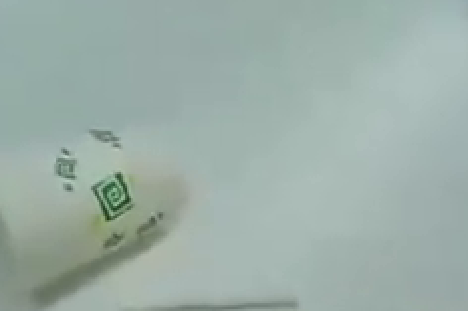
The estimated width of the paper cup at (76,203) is 52 mm.
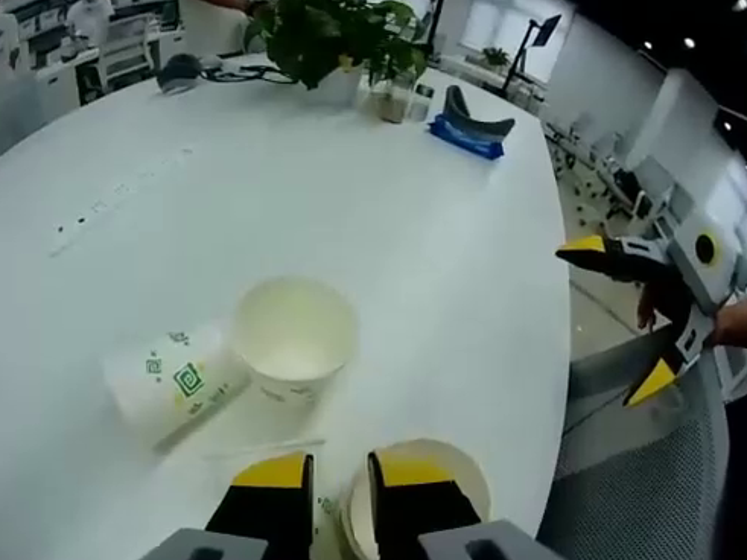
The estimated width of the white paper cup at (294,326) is 69 mm.
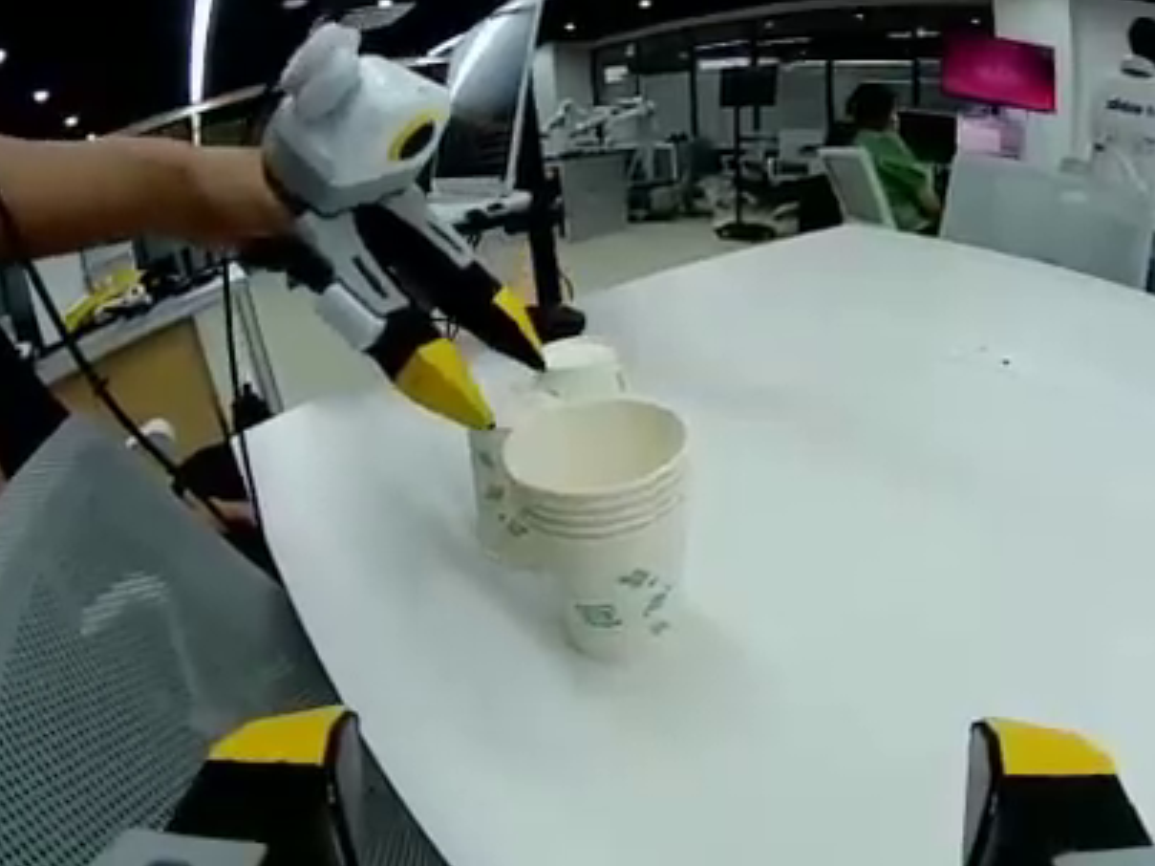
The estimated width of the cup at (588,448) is 62 mm.
